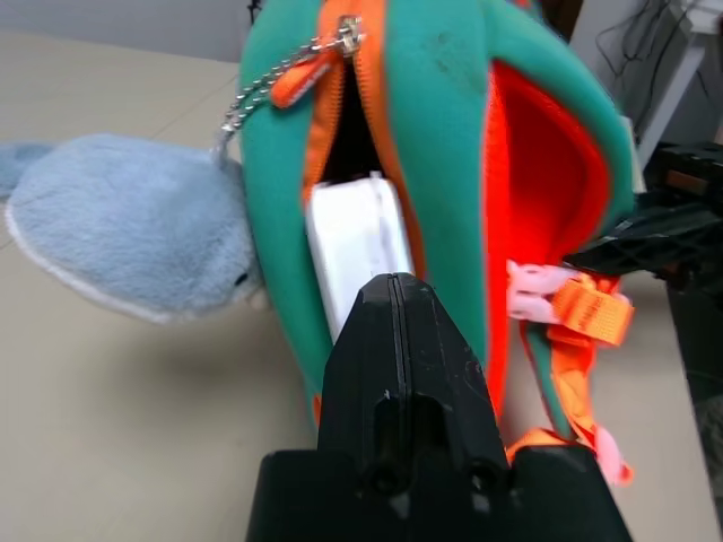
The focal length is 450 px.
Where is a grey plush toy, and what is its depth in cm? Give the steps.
Pixel: (137, 223)
Opposite edges: (16, 241), (245, 216)
Apparent size = √((245 - 16)² + (241 - 216)²) = 230 px
True size ≈ 7.8 cm
Depth = focal length × true size / apparent size = 450 × 7.8 / 230 = 15.3 cm
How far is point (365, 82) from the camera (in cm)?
14.1
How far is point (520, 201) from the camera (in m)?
0.185
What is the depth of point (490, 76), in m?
0.139
